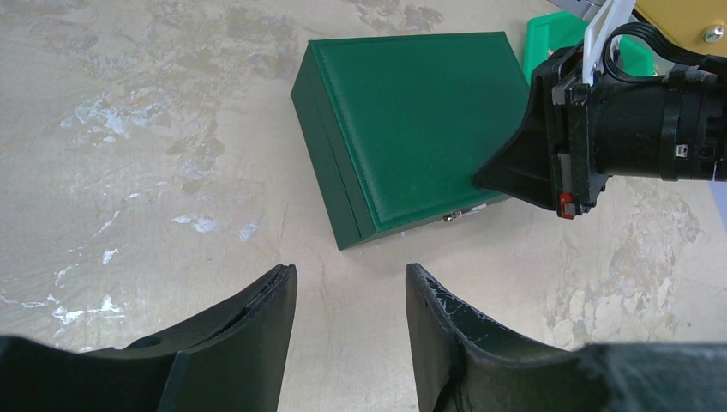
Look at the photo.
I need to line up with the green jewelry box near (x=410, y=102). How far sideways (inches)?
right 1.7 inches

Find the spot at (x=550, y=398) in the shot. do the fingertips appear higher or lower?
higher

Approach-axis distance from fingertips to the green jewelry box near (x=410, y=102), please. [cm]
20.5 centimeters

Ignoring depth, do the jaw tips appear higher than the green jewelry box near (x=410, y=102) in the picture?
no

